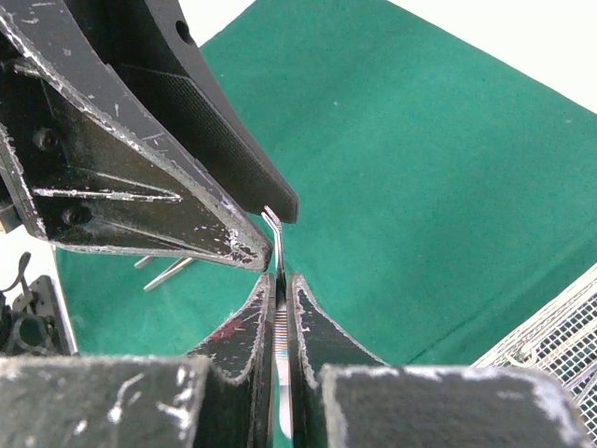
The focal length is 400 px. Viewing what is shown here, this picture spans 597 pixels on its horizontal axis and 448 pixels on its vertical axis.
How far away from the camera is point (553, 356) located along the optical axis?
30.0cm

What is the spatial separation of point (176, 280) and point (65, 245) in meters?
0.353

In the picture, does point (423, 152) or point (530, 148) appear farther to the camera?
point (423, 152)

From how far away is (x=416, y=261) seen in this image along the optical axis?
1.227ft

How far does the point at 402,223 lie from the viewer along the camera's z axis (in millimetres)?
395

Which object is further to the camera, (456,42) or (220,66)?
(220,66)

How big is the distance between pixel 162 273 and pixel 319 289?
0.206 m

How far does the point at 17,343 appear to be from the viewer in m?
0.478

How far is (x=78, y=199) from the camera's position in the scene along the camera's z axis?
0.144 meters

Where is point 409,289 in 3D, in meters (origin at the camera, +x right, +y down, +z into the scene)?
(0.100, 0.060, 0.366)

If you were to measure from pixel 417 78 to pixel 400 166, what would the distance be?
11.3 centimetres

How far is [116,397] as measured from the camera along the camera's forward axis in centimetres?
3.1

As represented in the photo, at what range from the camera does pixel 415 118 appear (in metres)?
0.435

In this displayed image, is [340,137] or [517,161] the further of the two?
[340,137]

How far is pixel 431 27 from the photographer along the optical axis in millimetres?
475

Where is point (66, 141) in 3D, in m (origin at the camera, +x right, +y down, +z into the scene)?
(-0.075, -0.027, 0.130)

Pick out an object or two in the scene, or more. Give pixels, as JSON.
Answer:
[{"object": "slim bent-tipped steel instrument", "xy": [279, 246]}]

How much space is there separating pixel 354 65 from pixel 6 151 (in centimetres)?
44.8
